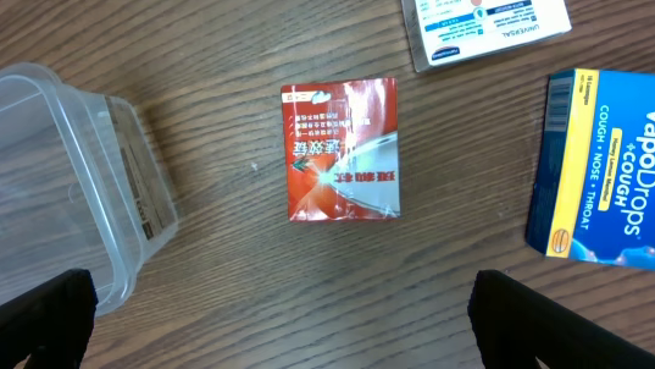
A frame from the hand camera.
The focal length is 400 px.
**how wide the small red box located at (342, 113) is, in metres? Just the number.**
0.068

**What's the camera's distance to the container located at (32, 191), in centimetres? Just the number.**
30.9

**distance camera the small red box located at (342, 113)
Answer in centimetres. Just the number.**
24.3

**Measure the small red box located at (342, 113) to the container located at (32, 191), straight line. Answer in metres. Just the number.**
0.248

